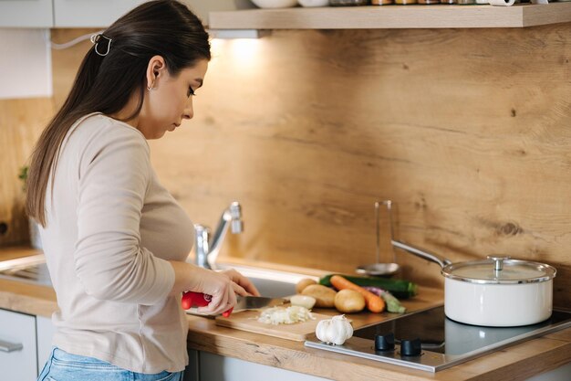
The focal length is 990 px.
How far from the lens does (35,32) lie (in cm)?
291

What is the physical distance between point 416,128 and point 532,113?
0.96 ft

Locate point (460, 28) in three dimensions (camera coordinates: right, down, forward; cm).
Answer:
(39, -36, 219)

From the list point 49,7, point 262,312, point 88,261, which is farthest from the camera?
point 49,7

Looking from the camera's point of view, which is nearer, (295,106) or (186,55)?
(186,55)

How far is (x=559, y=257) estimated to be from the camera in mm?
2109

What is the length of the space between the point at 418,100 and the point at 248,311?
0.63 metres

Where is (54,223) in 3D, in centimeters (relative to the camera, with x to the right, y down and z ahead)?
(-40, 6, 172)

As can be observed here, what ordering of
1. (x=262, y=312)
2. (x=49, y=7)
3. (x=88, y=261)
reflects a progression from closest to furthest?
(x=88, y=261), (x=262, y=312), (x=49, y=7)

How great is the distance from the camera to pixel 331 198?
8.11 ft

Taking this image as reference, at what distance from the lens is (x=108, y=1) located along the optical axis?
7.50 ft

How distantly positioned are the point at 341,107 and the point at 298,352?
81 cm

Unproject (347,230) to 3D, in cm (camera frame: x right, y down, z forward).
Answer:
(15, 10, 245)

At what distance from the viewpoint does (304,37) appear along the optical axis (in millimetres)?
2451

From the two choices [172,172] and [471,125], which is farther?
[172,172]

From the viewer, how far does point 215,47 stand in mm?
2637

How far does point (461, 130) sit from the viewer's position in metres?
2.22

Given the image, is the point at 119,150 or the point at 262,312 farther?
the point at 262,312

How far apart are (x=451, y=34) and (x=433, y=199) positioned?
378 mm

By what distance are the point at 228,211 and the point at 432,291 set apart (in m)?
0.58

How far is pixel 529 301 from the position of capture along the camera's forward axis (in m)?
1.94

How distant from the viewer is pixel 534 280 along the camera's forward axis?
1921mm

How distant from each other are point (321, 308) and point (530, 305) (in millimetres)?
454
